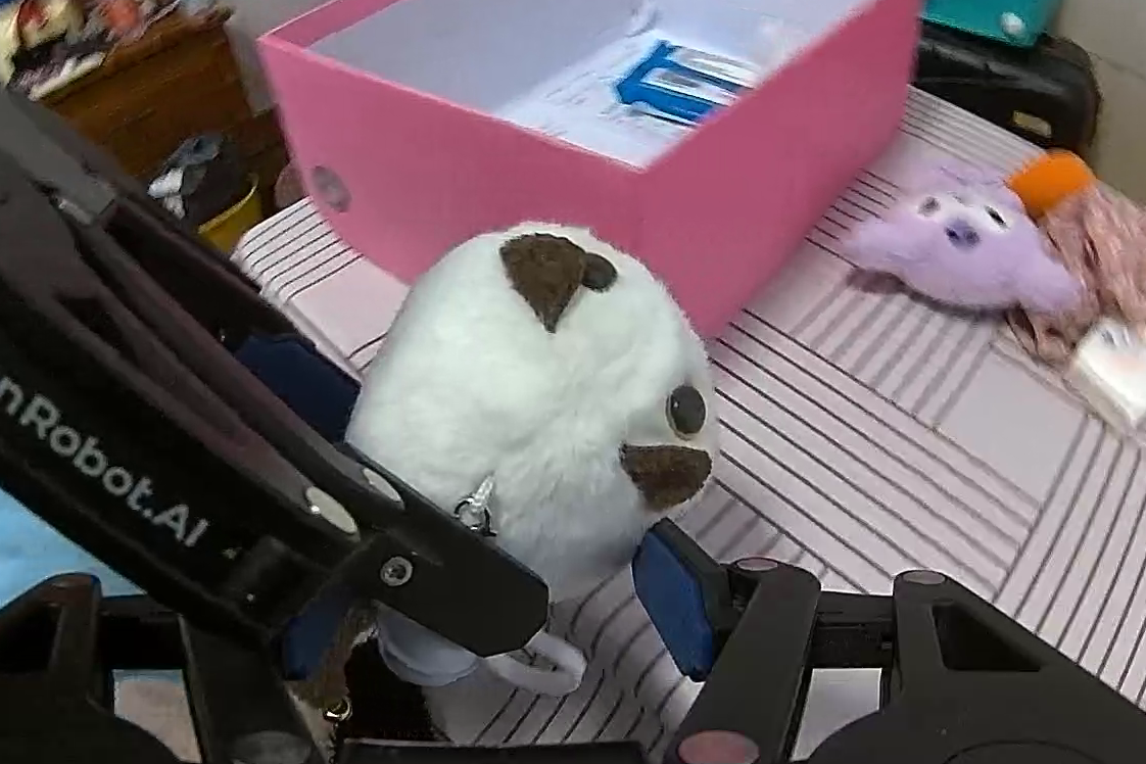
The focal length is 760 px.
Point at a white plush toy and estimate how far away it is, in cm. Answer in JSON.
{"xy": [536, 391], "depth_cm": 12.4}
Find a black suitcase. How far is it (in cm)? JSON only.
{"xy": [1041, 92], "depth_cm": 68.5}
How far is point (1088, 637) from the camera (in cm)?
19.0
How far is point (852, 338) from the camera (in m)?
0.296
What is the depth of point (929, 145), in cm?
38.4
